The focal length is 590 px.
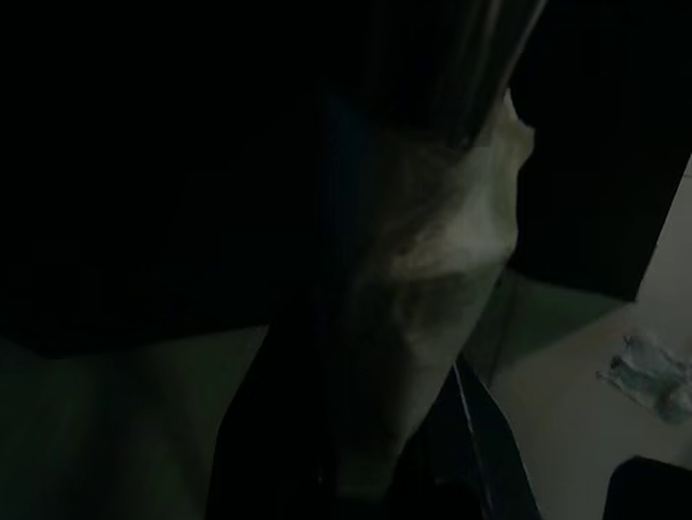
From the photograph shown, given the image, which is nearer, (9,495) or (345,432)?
(345,432)

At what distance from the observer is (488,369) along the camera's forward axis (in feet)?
2.60

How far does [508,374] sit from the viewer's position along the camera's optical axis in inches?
30.72

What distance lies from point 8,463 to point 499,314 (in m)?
0.79

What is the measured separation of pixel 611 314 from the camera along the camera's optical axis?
780 mm

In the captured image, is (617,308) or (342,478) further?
(617,308)

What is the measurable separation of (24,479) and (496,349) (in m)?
0.73

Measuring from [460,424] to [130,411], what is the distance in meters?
0.91

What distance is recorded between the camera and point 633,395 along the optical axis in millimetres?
726

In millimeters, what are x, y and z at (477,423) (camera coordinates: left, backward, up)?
(-16, -71, -20)

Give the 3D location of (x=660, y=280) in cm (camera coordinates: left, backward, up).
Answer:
(-40.7, -78.0, -2.7)

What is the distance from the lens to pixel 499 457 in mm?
68

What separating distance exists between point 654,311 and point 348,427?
80.1 cm

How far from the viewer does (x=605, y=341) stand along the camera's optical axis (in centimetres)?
76.6

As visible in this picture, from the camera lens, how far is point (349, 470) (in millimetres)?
68

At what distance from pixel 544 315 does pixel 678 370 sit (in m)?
0.17

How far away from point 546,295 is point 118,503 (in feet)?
2.22

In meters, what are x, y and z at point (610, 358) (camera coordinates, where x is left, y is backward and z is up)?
(-0.331, -0.755, -0.124)

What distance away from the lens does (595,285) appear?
781 mm

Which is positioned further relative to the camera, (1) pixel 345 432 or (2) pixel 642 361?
(2) pixel 642 361

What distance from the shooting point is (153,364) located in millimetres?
907
